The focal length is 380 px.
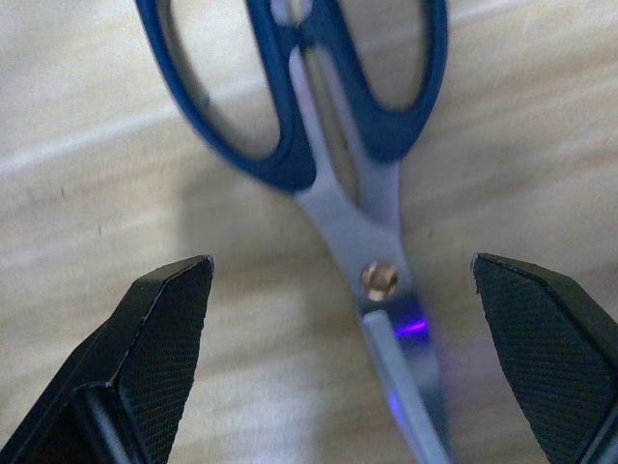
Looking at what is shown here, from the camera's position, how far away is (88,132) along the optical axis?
0.121 meters

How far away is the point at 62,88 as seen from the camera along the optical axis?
0.120 m

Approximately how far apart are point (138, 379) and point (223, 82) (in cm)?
9.0

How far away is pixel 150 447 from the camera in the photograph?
0.220 ft

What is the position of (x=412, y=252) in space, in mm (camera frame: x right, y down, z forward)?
(32, 6, 117)

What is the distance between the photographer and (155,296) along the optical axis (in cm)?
7.2

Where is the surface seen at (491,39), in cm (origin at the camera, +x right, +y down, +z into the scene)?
(5.6, -5.9, 11.3)

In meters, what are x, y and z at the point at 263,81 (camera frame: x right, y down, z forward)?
(-0.014, -0.047, 0.117)

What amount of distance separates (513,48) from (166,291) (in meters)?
0.120

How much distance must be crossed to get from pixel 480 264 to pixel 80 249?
125 millimetres

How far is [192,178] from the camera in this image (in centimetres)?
12.1

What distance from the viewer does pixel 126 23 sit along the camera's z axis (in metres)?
0.116

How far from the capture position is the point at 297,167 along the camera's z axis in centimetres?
11.3

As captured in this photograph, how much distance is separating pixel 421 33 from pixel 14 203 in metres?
0.142

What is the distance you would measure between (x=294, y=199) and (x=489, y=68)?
72 millimetres

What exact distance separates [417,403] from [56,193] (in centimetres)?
13.2

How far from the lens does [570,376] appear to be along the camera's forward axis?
0.067 m

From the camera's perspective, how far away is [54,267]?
127 millimetres
